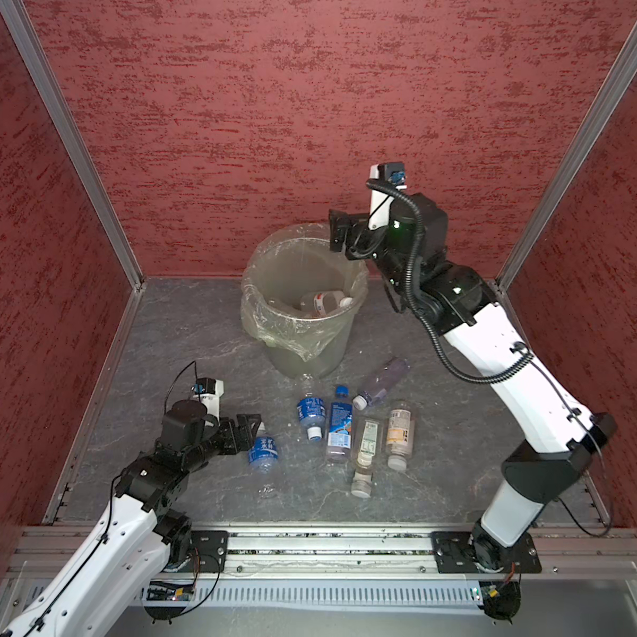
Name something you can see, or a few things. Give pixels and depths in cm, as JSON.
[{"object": "clear purple tinted bottle", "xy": [397, 369], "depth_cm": 101.5}]
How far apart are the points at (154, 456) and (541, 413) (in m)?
0.553
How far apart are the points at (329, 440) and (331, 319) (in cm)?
27.4
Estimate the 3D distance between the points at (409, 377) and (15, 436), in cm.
88.7
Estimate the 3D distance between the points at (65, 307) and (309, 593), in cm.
81.5
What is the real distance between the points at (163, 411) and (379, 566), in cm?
51.8
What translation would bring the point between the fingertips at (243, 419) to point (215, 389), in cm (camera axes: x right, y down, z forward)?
-4.3, -7.7, -7.5
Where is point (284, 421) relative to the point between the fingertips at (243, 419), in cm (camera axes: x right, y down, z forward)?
8.1, 3.7, 12.0
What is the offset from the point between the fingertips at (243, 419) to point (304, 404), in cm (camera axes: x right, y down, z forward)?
13.0, -1.2, 8.4
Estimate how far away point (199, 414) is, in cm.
62.8
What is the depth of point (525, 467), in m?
0.479
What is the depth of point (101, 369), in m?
1.089
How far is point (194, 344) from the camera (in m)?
1.088
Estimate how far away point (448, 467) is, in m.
0.880
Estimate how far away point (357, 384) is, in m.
1.000
